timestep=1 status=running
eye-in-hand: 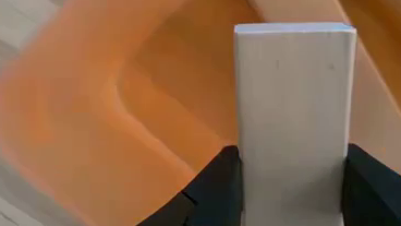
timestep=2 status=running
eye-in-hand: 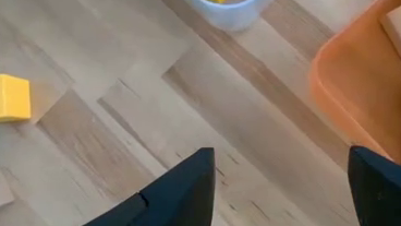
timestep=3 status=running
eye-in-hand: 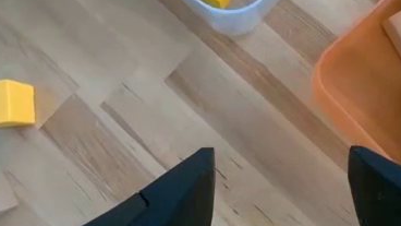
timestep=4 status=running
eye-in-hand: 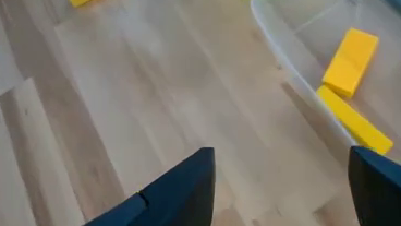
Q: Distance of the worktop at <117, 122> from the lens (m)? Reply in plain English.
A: It's about 0.380 m away.
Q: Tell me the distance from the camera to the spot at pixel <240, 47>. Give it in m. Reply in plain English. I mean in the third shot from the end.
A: The camera is 0.274 m from the spot at pixel <240, 47>.
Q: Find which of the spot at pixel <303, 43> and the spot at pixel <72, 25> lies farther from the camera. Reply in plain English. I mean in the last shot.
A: My answer is the spot at pixel <72, 25>.
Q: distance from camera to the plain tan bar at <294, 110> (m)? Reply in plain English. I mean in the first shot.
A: The camera is 0.090 m from the plain tan bar at <294, 110>.
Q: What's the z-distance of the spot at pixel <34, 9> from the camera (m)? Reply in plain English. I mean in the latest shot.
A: Around 0.480 m.
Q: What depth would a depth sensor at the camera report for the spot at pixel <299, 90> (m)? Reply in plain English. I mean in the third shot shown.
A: Roughly 0.267 m from the viewpoint.
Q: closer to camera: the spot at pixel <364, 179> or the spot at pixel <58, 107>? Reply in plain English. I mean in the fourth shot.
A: Going with the spot at pixel <364, 179>.
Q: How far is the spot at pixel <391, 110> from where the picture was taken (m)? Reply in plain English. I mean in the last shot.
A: 0.296 m, roughly.
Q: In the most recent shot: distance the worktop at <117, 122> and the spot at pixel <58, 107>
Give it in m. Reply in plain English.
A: Roughly 0.077 m in a straight line.
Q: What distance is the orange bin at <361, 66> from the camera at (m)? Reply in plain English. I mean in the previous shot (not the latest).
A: Its depth is about 0.262 m.
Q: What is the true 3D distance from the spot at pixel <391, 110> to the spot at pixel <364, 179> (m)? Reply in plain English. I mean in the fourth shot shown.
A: Somewhere around 0.246 m.
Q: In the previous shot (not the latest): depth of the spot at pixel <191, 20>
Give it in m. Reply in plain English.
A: Somewhere near 0.282 m.
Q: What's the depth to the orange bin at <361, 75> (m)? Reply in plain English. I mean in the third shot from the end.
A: Maybe 0.261 m.
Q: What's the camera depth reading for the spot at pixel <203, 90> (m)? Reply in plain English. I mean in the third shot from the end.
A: About 0.275 m.
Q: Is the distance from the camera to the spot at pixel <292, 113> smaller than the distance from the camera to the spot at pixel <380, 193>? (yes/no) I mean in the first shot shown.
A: No
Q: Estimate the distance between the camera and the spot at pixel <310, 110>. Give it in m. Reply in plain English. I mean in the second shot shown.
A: I'd estimate 0.265 m.
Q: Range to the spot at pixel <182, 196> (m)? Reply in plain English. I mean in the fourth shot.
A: I'd say 0.075 m.
